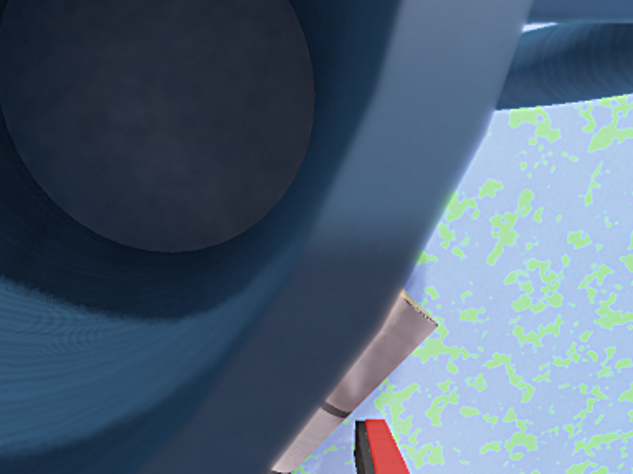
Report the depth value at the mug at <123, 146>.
~9.2 cm
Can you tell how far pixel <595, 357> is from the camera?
~10.8 cm
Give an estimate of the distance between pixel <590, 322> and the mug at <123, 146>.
~11.2 cm
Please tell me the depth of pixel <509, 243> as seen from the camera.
~10.3 cm
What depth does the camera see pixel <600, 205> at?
~10.2 cm
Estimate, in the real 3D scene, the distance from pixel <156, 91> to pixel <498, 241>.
~7.9 cm
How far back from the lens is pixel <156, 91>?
~9.1 cm
